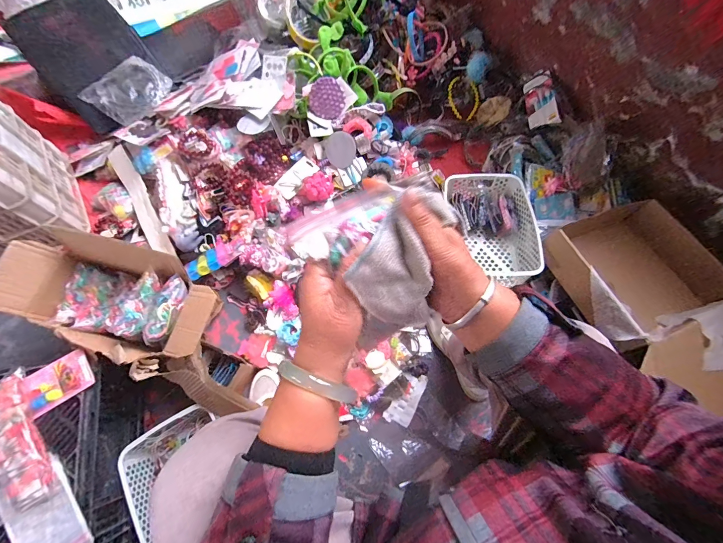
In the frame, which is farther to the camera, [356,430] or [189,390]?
[356,430]

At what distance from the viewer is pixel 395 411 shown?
30.11 inches

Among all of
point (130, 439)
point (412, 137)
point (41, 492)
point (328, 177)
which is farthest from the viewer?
point (412, 137)

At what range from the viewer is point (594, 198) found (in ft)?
2.804

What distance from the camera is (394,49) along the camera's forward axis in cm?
97.2

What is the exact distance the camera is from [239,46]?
97.9 centimetres

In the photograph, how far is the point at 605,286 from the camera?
619mm

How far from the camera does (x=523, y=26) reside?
997 millimetres

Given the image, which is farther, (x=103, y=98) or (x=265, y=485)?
(x=103, y=98)

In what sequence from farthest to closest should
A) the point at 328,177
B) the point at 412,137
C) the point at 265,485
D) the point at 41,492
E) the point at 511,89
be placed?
1. the point at 511,89
2. the point at 412,137
3. the point at 328,177
4. the point at 41,492
5. the point at 265,485

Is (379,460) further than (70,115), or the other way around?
(70,115)

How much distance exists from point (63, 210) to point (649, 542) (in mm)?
1193

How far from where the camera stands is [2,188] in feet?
2.241

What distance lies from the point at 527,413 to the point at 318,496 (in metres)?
0.197

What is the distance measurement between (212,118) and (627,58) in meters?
1.118

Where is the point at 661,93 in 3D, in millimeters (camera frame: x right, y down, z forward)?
(751, -443, 802)

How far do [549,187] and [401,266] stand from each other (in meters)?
0.732

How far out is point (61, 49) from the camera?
897mm

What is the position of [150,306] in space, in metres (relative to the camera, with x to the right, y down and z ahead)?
(-0.419, 0.069, 0.636)

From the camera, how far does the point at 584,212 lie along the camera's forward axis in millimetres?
847

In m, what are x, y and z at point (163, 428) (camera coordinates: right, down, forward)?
(-0.428, 0.341, 0.694)

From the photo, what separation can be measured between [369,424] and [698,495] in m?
0.640

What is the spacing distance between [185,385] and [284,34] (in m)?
0.999
